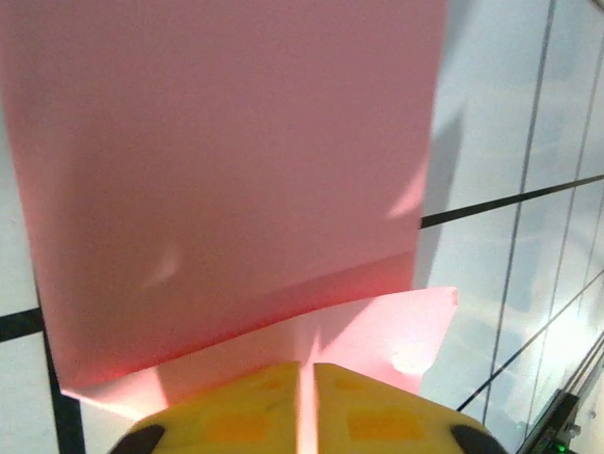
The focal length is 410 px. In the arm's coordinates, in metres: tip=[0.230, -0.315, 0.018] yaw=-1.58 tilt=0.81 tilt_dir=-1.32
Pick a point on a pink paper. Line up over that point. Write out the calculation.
Pink paper: pixel (219, 137)
Going straight down, the gripper lands at: (276, 365)
Offset right in the picture ≈ -0.012 m
Offset up in the picture ≈ 0.054 m
Picture right, in the arm's axes = (cos(yaw), sin(yaw)) = (cos(-1.58), sin(-1.58)) = (-0.009, -1.000)
Picture up, in the arm's axes = (-sin(yaw), cos(yaw)) = (1.000, -0.009)
Move = offset right × picture right + offset up × picture up = -0.012 × (-0.009, -1.000) + 0.054 × (1.000, -0.009) = (0.054, 0.012) m
Goal = tip + move = (0.230, -0.315) + (0.054, 0.012) = (0.284, -0.303) m
Length of the move = √(0.054² + 0.012²) = 0.055 m
Lined up to begin with (within 0.02 m)? 0.055 ≥ 0.02, so no
